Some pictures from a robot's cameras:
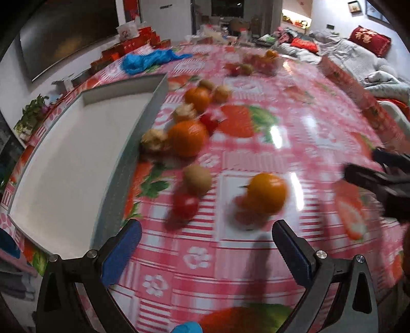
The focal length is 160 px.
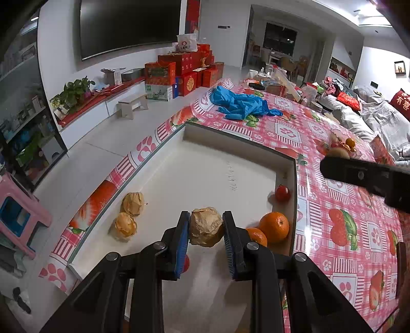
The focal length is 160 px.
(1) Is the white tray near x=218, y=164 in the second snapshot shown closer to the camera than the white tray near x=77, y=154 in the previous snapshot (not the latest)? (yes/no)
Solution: No
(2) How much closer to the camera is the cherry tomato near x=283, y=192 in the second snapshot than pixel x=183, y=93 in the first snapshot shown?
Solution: 0.033 m
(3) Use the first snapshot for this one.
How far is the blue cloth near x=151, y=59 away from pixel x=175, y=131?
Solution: 0.362 m
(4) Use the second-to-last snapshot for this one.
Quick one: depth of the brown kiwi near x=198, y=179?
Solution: 0.123 m
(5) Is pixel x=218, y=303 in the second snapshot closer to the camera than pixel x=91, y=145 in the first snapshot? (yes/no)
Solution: Yes
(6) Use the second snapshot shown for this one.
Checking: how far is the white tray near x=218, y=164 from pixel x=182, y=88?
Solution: 1.869 m
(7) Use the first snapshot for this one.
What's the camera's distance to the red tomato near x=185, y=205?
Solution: 0.116 m
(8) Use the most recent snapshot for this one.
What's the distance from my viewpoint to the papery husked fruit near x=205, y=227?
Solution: 0.102 m
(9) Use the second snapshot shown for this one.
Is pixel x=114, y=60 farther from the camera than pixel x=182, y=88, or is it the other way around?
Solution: Pixel x=182, y=88
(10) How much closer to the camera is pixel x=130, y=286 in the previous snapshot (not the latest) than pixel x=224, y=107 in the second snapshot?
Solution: 0.309 m
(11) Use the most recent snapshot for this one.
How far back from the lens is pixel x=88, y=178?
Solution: 0.884 m
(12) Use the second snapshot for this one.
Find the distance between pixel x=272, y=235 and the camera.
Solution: 0.157 m
